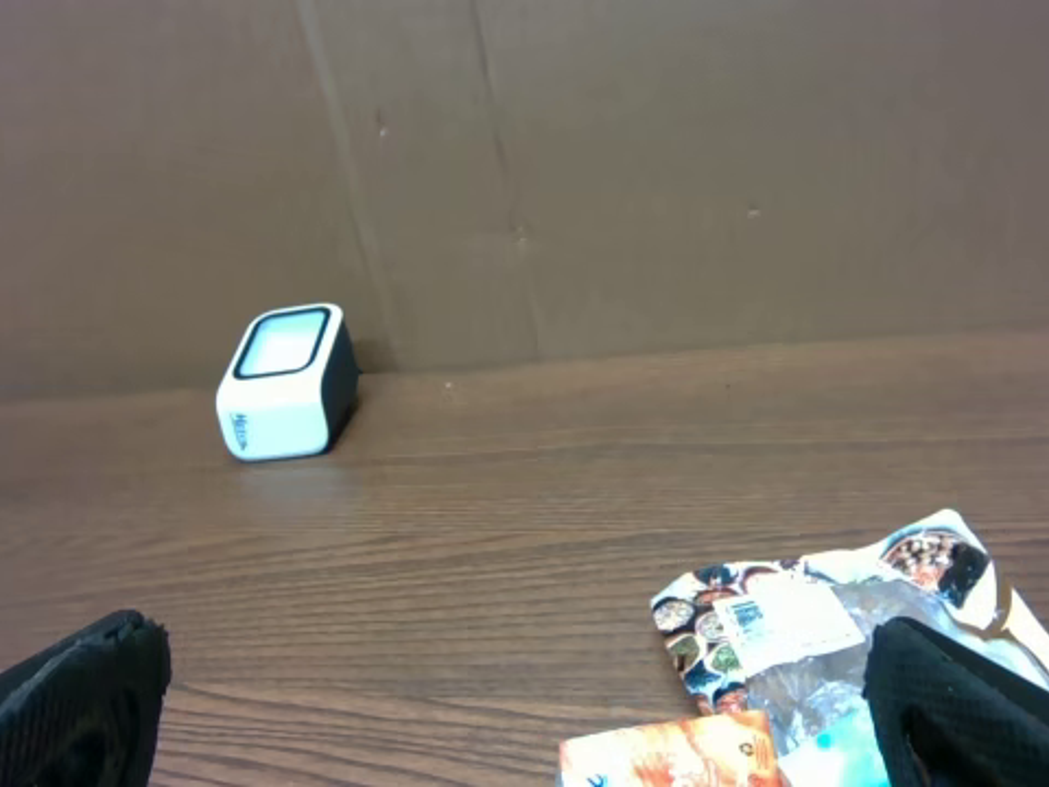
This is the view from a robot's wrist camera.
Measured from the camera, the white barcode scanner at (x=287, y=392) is 0.554 metres away.
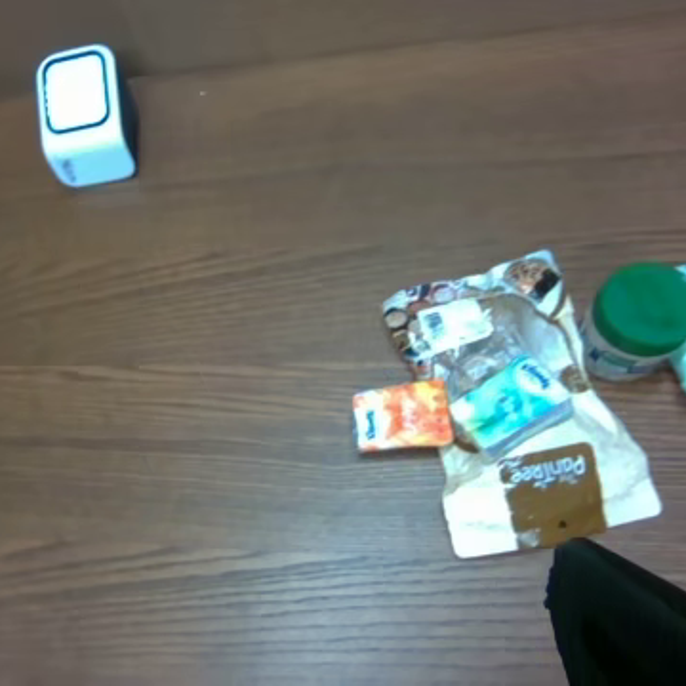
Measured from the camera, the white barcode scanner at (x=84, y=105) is 0.649 metres away.
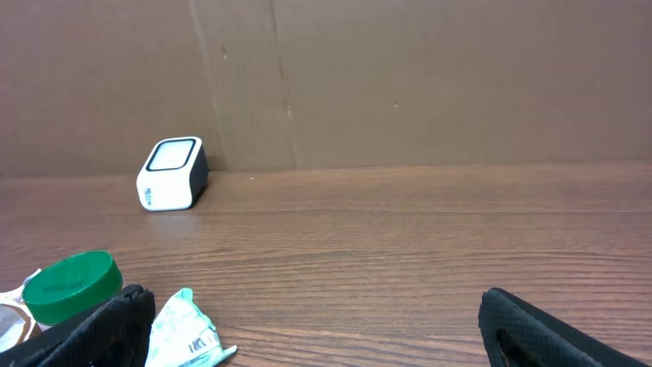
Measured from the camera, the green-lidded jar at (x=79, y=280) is 0.274 metres away.
